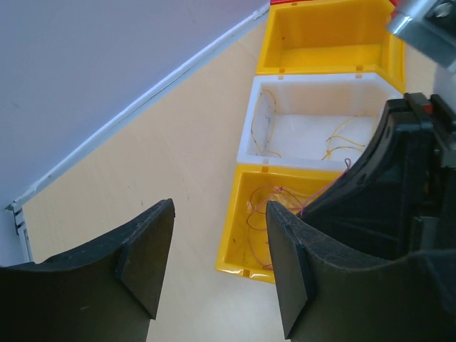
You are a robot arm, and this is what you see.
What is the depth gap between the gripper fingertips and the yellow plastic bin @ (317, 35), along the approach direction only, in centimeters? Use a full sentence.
The fingertips would draw even with the yellow plastic bin @ (317, 35) after a forward move of 33.6 cm.
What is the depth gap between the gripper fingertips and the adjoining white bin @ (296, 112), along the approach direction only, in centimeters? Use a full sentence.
The fingertips would draw even with the adjoining white bin @ (296, 112) after a forward move of 23.5 cm.
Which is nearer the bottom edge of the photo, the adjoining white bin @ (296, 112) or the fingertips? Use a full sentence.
The fingertips are closer to the bottom edge than the adjoining white bin @ (296, 112).
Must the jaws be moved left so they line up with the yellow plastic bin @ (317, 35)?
No
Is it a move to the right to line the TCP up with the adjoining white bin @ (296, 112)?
Yes
